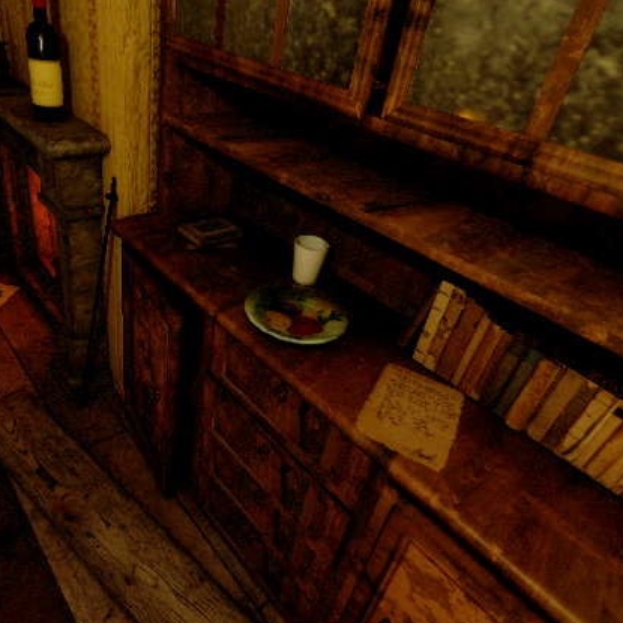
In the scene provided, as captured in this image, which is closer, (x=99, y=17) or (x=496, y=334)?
(x=496, y=334)

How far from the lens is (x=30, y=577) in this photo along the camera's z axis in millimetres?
1555

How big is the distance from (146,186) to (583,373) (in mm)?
1485

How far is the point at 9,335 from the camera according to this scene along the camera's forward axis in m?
2.44

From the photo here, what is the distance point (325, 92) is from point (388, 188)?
13.9 inches

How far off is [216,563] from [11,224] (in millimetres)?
2272

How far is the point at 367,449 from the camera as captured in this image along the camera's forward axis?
3.53 feet

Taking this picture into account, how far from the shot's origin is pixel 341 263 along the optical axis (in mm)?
1675

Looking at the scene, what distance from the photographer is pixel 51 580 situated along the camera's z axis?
1.56m

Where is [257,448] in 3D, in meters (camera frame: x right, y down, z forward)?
(-0.17, 0.41, 1.45)

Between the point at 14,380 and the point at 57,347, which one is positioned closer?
the point at 14,380

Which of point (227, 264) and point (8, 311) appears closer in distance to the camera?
point (227, 264)

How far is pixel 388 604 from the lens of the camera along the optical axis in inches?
48.4

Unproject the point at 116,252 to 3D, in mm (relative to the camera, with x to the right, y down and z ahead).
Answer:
(-799, -238, 1865)

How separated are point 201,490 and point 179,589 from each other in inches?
13.6

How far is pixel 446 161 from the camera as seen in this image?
135 centimetres

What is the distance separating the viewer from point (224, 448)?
1571mm

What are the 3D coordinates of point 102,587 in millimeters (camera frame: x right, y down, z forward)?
(-707, 926, 1568)

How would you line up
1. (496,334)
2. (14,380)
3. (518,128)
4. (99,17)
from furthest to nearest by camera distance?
(14,380) > (99,17) > (496,334) > (518,128)

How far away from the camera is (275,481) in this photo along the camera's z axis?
1.43 meters

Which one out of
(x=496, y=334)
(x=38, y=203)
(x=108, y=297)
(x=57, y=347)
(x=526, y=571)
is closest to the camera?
(x=526, y=571)

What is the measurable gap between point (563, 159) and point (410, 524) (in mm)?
784

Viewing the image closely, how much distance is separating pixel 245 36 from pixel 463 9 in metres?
0.55
